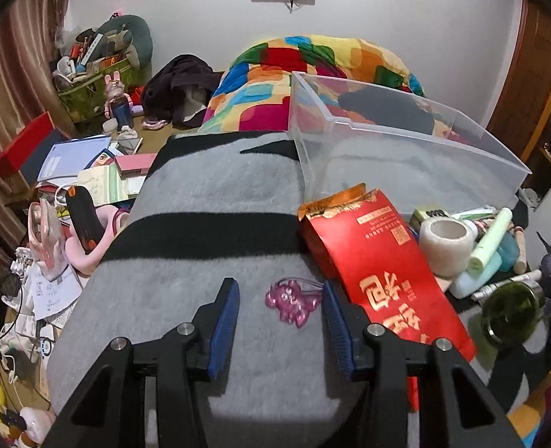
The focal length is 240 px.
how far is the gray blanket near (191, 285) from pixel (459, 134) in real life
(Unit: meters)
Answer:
0.379 m
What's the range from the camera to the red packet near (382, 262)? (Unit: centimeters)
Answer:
11.0 cm
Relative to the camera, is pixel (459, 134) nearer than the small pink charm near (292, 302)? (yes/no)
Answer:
no
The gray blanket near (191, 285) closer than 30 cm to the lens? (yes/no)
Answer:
yes
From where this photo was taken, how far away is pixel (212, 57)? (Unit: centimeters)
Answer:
133.5 cm
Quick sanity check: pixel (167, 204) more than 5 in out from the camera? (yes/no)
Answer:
yes
